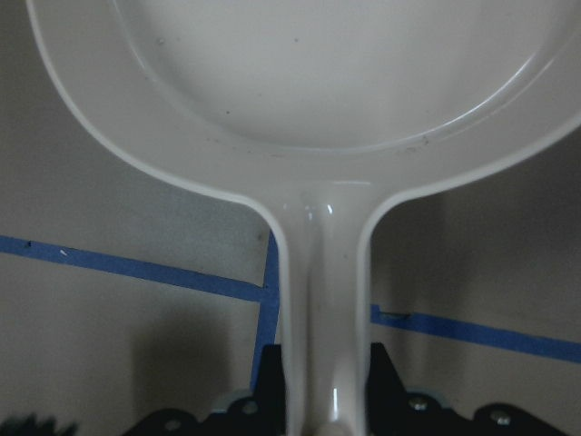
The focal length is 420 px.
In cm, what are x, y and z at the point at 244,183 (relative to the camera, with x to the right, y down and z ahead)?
(-1.8, -1.4, 16.4)

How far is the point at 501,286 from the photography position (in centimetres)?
19.5

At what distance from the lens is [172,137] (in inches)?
6.99

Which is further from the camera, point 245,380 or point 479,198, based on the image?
point 245,380

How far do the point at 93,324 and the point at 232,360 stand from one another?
81mm

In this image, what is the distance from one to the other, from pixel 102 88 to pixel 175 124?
3.2 centimetres

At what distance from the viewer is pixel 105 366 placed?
24.0 cm

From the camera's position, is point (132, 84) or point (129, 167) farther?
point (129, 167)

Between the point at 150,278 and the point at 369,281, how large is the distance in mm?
114

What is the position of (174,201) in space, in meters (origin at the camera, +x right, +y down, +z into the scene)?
(-0.059, -0.009, 0.212)

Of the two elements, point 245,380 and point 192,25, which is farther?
point 245,380

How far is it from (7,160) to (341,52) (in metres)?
0.18

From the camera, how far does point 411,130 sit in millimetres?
184

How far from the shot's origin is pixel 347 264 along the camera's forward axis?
143 millimetres

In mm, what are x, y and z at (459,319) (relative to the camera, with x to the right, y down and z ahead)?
(80, 48, 201)

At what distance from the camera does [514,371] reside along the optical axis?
0.663ft

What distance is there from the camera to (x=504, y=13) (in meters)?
0.17

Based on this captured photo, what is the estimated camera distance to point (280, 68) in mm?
186

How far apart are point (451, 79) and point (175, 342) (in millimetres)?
189

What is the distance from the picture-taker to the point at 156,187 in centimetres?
21.2

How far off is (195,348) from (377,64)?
0.555ft
